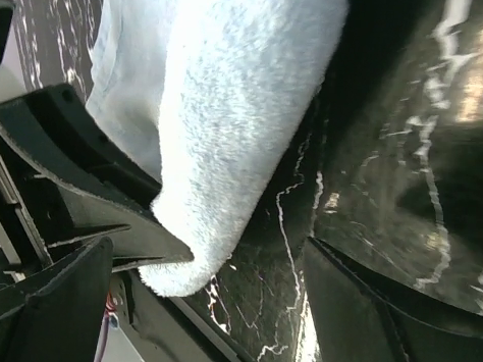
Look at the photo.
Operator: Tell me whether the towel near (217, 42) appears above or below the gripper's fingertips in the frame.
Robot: Above.
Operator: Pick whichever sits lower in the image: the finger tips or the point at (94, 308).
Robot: The point at (94, 308).
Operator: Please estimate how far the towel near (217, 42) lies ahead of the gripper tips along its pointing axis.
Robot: 4.7 centimetres.
